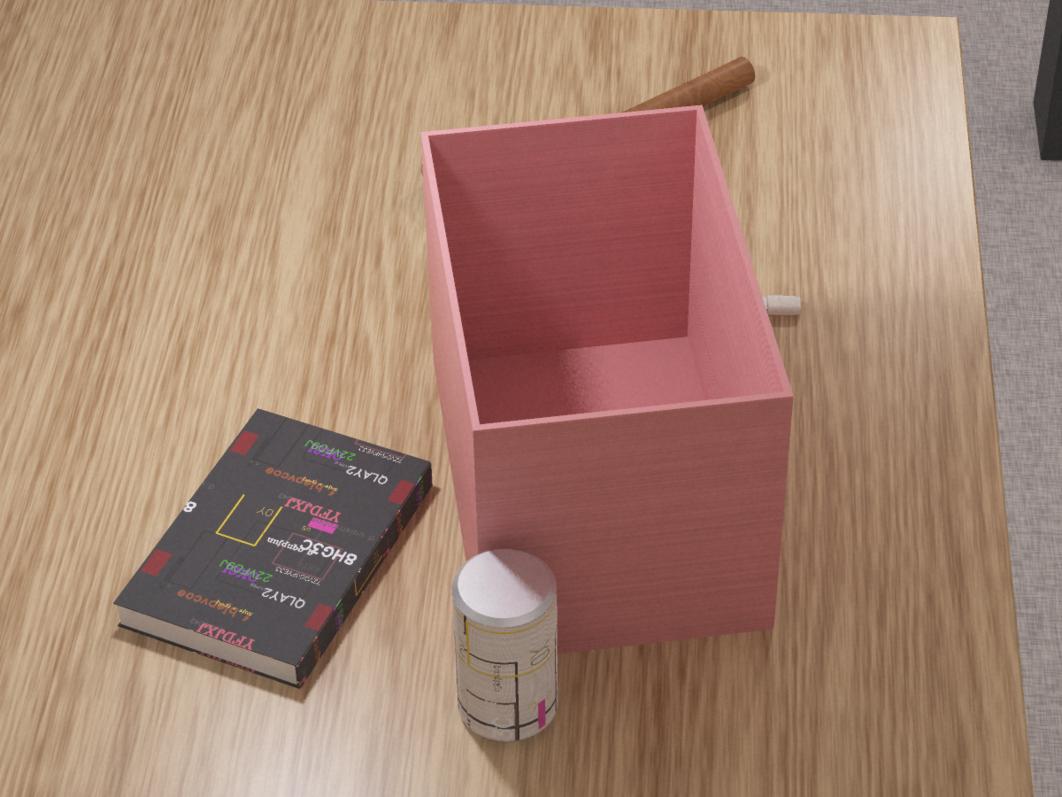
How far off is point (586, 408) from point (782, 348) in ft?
0.542

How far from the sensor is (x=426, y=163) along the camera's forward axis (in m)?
1.695

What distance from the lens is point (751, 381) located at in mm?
1634

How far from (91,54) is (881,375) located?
77.4cm

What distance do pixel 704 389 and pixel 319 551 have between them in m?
0.324

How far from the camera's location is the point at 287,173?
204.1 centimetres

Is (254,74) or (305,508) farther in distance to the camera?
(254,74)

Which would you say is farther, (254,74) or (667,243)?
(254,74)

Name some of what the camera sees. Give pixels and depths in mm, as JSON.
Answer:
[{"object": "plug", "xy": [782, 305], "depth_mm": 1901}, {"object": "can", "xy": [505, 644], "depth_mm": 1537}]

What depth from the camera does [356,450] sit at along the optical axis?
1.772m

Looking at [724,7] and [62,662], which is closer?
[62,662]

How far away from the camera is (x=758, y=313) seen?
1587 mm

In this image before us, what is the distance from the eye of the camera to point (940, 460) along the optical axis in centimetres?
179.1

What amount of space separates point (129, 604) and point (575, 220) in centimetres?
42.4

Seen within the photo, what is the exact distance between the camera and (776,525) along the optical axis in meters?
1.605

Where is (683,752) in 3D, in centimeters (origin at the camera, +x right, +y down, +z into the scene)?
(9.9, 23.0, 160.2)

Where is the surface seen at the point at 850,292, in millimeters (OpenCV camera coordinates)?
(249, -83, 1924)

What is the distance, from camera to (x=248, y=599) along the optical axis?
5.480 feet
